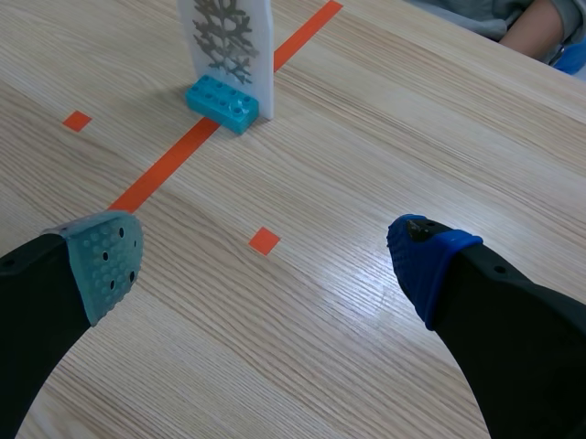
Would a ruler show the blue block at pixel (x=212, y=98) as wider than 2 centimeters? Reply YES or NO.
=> YES
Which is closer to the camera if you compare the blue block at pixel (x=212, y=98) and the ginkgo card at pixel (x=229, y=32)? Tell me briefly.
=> It's the ginkgo card.
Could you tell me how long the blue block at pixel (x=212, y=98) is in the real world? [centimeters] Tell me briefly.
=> Roughly 6.8 centimeters.
